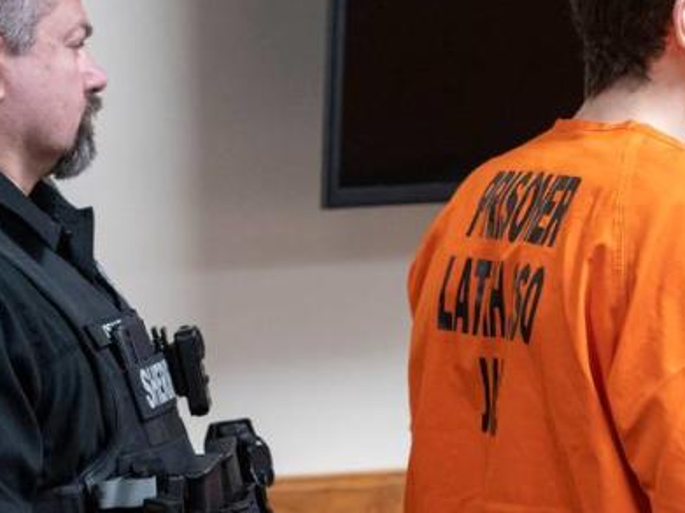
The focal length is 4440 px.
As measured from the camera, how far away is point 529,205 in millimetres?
3923

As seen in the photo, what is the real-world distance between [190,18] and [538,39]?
46 cm

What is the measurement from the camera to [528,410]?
152 inches

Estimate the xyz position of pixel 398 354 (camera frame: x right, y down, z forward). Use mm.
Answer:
(79, 138, 6227)

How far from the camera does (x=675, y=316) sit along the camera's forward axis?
3.68 meters

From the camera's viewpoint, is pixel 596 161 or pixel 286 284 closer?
pixel 596 161

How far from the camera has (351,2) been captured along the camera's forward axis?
18.4ft

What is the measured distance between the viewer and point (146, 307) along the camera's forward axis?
5.90 meters

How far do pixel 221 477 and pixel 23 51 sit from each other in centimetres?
42

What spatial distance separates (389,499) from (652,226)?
245 centimetres

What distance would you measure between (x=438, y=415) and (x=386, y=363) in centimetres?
214

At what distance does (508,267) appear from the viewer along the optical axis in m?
3.91

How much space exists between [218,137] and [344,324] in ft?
1.25

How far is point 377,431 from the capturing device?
6222 millimetres

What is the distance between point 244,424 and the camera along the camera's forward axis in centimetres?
429

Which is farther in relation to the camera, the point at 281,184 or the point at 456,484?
the point at 281,184

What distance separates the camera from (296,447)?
612cm

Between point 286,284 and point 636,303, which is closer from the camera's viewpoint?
point 636,303

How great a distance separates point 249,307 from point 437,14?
1.79 ft

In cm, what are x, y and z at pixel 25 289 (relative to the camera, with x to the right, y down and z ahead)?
(-27, 3, 386)

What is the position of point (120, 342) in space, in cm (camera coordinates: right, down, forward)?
(-20, 8, 398)
